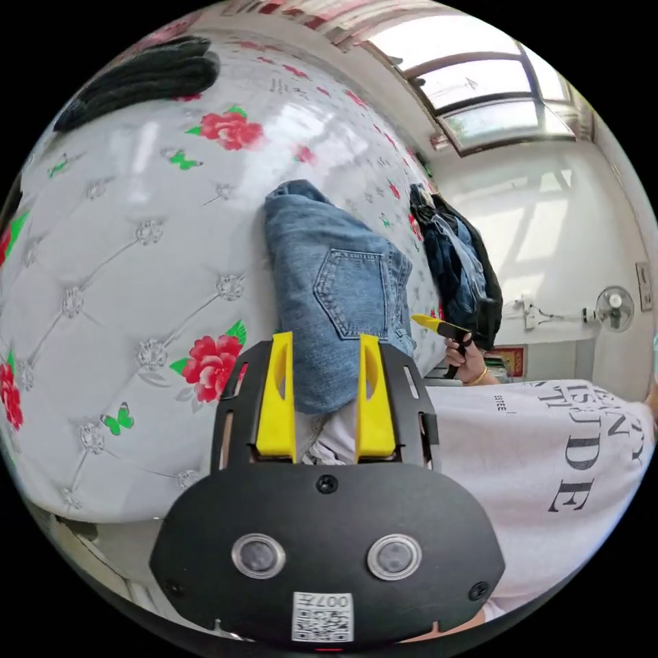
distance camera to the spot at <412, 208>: 0.849 meters
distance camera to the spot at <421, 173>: 1.421 meters
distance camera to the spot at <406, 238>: 0.720 meters
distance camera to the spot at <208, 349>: 0.223 meters
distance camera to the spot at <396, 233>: 0.660 meters
